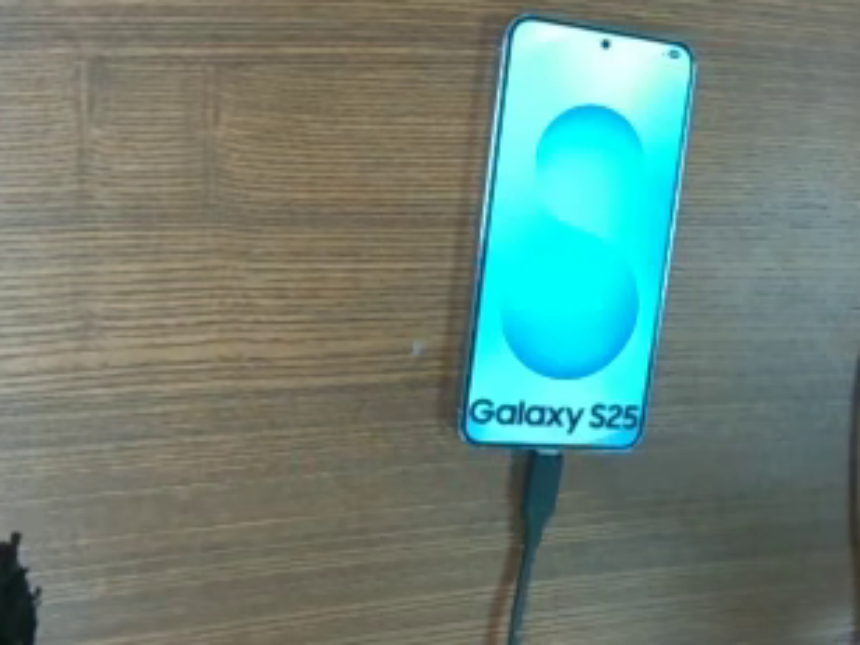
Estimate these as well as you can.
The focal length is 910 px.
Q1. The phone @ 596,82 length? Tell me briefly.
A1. Maybe 0.145 m.

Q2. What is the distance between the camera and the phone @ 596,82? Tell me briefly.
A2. About 0.307 m from the camera.

